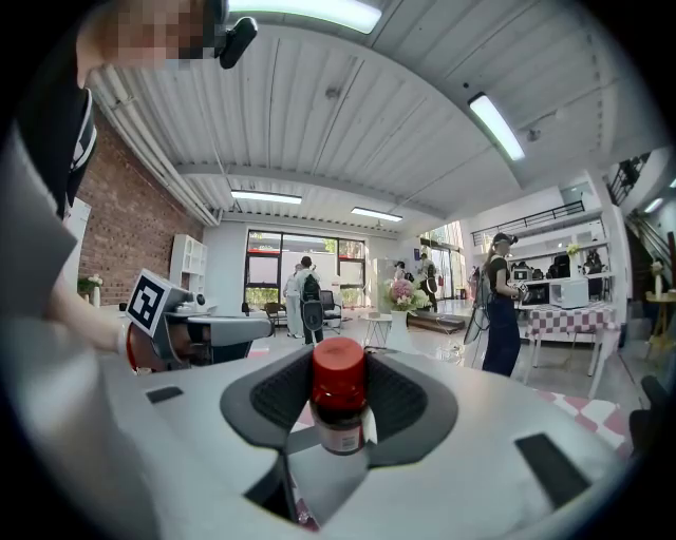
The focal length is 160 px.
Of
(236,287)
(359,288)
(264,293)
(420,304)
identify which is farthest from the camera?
(359,288)

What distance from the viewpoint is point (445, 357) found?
1.933m

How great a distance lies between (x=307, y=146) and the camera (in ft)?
6.094

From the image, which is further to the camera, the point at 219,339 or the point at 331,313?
the point at 331,313

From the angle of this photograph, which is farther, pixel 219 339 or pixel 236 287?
pixel 236 287

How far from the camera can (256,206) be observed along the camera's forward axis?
343.8 cm

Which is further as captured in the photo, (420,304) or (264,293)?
(264,293)

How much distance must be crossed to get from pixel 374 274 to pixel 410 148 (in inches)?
125.14

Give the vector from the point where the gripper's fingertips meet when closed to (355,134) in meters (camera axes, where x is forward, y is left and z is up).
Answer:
(1.566, -0.225, 1.716)

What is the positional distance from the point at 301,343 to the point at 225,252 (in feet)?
9.577

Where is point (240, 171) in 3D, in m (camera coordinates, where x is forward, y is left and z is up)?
(2.049, 1.537, 1.480)

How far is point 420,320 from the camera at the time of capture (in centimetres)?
385.8

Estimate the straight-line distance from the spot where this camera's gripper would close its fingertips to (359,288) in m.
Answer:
4.762

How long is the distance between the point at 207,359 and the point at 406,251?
526.8 centimetres

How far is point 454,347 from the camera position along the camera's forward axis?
7.160ft

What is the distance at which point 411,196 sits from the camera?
2853 millimetres

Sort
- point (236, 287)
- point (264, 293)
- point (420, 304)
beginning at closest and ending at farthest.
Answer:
point (420, 304), point (236, 287), point (264, 293)

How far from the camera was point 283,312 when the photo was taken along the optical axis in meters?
3.754

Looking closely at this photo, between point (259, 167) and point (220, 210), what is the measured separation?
2074mm

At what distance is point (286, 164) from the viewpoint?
2.186 m

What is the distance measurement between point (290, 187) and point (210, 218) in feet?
6.891

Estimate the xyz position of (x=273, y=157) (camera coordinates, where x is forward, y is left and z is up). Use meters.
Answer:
(2.019, 0.977, 1.620)

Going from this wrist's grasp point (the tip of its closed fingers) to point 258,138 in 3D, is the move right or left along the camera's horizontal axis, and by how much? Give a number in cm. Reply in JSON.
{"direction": "left", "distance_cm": 104.3}

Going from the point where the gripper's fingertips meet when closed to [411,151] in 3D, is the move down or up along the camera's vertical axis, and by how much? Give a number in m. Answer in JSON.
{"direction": "up", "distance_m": 1.685}

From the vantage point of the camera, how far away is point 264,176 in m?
2.183

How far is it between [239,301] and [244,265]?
92.3 cm

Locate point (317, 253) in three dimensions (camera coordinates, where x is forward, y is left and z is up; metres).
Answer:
(4.562, 0.603, 0.343)
